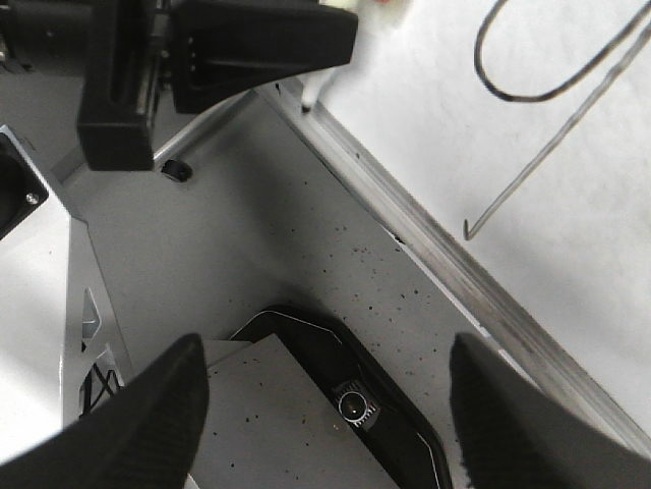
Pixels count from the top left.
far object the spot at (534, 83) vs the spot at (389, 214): the spot at (389, 214)
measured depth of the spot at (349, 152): 25.1 centimeters
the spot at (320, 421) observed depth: 85.1 centimeters
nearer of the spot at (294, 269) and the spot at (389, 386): the spot at (389, 386)
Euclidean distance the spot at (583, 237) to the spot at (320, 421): 74.5 centimeters
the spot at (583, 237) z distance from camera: 18.6 centimeters
